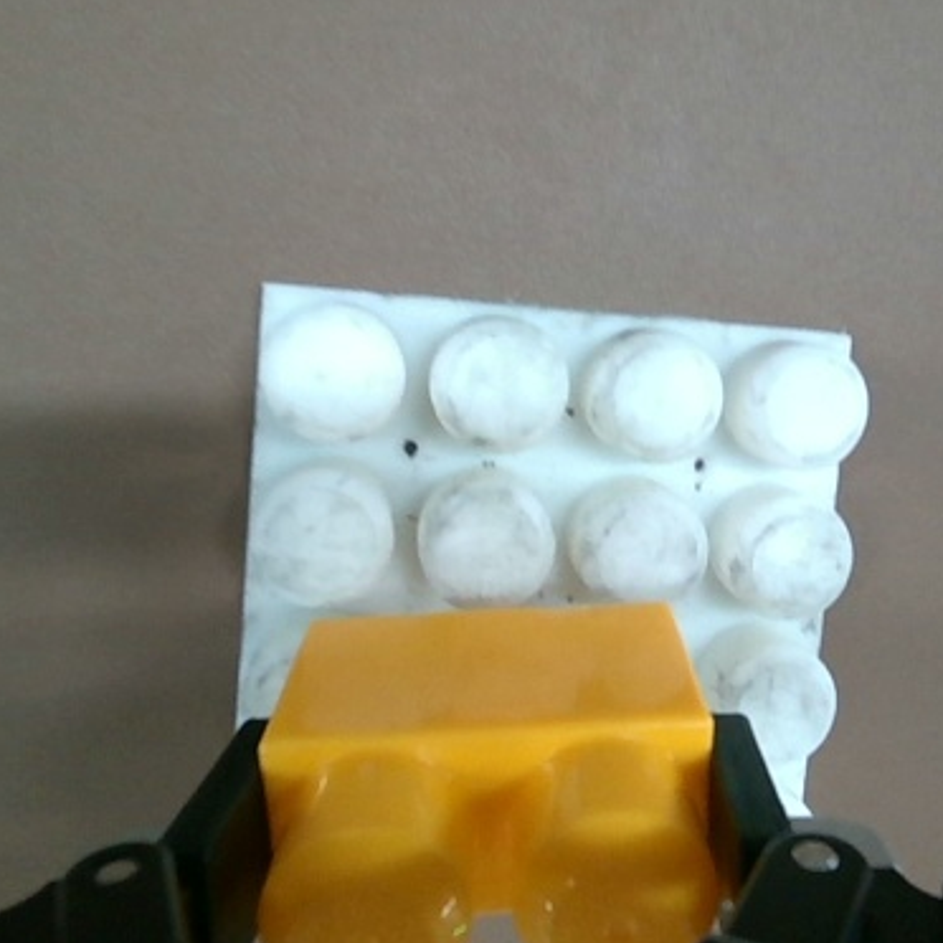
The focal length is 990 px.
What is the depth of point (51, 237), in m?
0.195
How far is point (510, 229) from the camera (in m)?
0.211
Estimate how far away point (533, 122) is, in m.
0.210
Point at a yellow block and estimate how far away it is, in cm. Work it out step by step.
Location: (465, 761)
Opposite edges: (270, 798), (706, 792)
Size in the image = sqrt((706 - 270)^2 + (798 - 792)^2) = 436 px
Real size: about 6.1 cm
Depth = focal length * real size / size in the image = 990 * 6.1 / 436 = 13.9 cm
